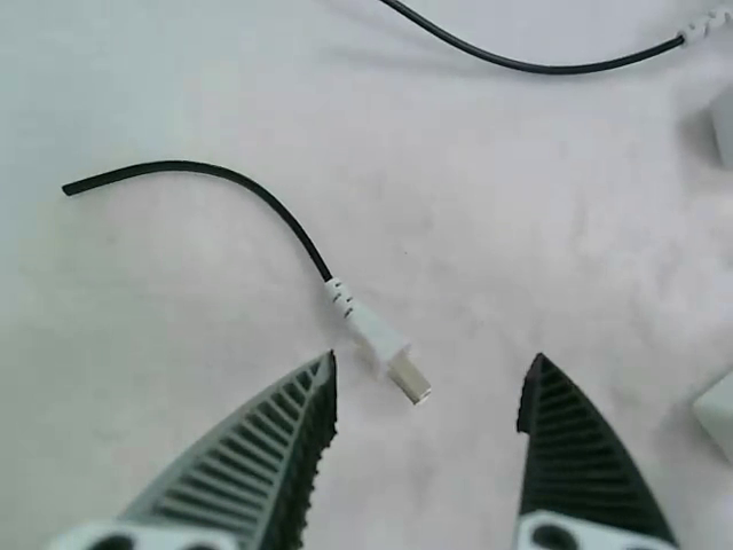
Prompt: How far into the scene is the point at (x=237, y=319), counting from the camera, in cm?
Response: 19.4 cm

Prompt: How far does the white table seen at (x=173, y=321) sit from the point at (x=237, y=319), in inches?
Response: 1.0 in

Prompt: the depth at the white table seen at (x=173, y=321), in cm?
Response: 19.6 cm

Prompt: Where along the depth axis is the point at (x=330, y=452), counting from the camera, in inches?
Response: 7.2 in

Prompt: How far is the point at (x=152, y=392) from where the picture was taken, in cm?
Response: 19.1 cm

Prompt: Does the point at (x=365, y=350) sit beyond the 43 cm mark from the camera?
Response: no

